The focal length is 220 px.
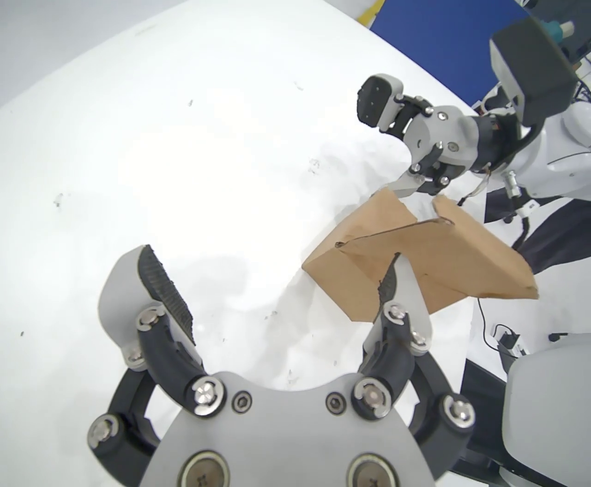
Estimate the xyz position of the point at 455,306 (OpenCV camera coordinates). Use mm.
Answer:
(220, 77, 280)

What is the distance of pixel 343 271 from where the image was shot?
7.23 inches

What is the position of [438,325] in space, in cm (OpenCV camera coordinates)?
(18.5, 9.4, 26.3)

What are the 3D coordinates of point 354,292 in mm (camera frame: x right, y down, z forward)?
(60, 39, 194)

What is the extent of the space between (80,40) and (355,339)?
19.03 inches

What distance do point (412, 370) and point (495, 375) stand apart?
911mm

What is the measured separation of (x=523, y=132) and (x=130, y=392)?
0.346m

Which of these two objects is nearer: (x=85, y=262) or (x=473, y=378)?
(x=85, y=262)

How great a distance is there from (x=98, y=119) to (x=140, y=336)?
26.9cm

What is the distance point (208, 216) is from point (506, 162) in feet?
1.023

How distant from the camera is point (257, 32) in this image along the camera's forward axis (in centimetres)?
33.6

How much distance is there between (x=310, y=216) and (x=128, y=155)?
0.662ft

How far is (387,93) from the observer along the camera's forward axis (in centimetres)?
22.9

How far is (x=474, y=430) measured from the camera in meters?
0.493

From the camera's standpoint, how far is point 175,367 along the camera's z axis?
66 millimetres

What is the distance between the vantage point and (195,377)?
0.215ft

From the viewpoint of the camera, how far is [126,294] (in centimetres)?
7.2

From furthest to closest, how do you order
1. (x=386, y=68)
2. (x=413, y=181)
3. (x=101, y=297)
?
(x=386, y=68) → (x=413, y=181) → (x=101, y=297)

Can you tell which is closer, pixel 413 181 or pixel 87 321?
pixel 87 321

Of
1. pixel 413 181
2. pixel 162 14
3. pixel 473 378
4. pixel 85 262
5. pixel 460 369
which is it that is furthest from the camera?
pixel 473 378

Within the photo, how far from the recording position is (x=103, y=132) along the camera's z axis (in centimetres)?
21.6

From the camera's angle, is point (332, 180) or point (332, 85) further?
point (332, 85)

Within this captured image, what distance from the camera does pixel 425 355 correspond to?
0.080 m
